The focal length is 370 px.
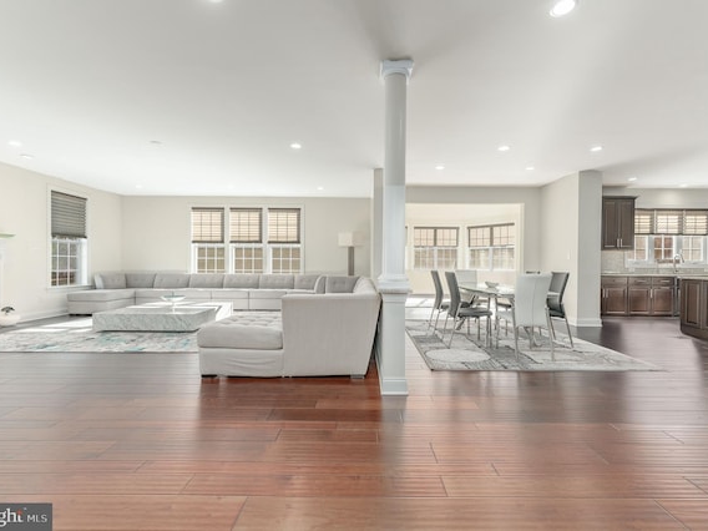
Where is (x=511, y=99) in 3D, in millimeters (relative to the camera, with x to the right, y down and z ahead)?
(1560, -1644, 3644)

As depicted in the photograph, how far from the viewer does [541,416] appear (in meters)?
2.63

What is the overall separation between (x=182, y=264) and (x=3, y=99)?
5.82m

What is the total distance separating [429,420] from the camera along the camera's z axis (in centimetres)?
257

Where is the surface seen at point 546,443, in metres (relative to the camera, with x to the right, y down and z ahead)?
(1.18, 1.08, 2.24)

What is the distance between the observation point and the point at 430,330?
5.83 meters

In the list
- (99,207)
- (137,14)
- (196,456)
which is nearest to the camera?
(196,456)

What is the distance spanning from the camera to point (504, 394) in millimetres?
3068

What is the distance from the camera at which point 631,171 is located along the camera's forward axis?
6421mm

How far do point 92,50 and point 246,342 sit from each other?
2.62 meters

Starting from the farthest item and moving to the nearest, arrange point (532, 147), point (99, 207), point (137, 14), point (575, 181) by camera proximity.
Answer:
point (99, 207) → point (575, 181) → point (532, 147) → point (137, 14)

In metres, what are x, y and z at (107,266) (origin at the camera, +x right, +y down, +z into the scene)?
(-5.71, 0.01, 8.87)

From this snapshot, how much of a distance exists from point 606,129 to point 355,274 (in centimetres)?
606

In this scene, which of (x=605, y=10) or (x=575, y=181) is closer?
(x=605, y=10)

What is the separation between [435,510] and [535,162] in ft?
18.7

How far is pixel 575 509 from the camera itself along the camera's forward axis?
1.64 meters

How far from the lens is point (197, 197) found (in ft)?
30.9

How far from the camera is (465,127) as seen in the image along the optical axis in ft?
14.6

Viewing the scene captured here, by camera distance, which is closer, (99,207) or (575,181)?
(575,181)

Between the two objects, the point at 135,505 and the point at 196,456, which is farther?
the point at 196,456

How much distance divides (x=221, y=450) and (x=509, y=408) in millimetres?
2029

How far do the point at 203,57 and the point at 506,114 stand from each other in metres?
3.03

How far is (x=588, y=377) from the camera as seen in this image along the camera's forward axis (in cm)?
352
